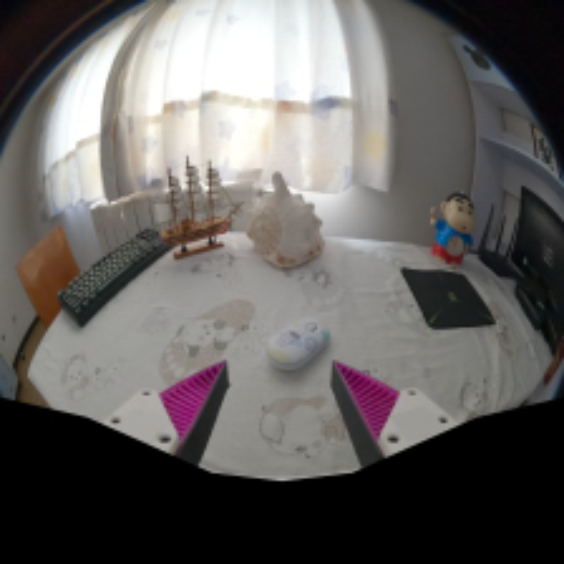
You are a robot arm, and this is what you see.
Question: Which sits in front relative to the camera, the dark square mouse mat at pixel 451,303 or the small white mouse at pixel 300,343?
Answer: The small white mouse is nearer the lens.

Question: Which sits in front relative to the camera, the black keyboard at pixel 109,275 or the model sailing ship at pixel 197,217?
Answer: The black keyboard is nearer the lens.

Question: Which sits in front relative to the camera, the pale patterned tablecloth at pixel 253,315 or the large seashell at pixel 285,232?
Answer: The pale patterned tablecloth is nearer the lens.

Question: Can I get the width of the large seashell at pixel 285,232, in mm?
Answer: Probably around 175mm.

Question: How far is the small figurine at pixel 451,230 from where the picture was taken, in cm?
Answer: Roughly 48.1cm.

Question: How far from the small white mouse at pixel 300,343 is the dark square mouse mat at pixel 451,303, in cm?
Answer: Roughly 37.7cm in a straight line.

